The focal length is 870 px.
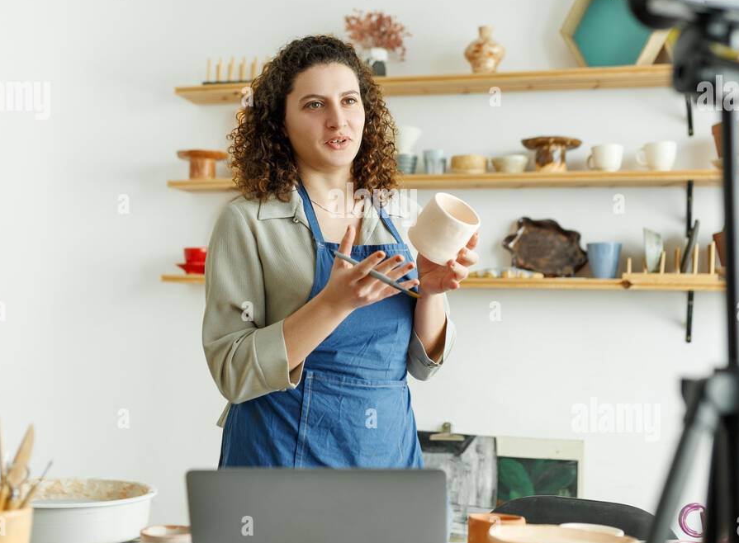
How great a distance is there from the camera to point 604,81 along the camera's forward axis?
9.50 feet

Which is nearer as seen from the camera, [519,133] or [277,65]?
[277,65]

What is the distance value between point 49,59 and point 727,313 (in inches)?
127

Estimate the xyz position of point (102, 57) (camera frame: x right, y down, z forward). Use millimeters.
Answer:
(-1037, -834, 3365)

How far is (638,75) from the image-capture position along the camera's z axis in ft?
9.31

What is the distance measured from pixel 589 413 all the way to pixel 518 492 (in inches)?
14.3

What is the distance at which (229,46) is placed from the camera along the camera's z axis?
3306 millimetres

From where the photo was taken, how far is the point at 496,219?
307 centimetres

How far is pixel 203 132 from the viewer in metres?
3.32

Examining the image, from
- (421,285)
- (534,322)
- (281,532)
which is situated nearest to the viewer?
(281,532)

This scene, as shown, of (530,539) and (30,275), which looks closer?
(530,539)

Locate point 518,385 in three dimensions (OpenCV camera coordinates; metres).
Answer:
(0.52, 0.40, 3.04)

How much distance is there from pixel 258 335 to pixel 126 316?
6.27 feet

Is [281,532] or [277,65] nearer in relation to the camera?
[281,532]

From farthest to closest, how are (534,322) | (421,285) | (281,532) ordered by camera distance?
(534,322)
(421,285)
(281,532)

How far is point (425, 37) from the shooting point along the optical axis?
10.3 feet

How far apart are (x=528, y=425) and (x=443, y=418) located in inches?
11.5

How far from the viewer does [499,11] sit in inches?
122

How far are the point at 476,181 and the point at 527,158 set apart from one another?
194 millimetres

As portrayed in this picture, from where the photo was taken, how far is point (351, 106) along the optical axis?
175 cm

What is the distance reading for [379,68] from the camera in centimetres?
305

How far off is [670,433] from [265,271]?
5.83ft

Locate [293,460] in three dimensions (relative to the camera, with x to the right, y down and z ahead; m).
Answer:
(-0.14, 0.36, 1.66)
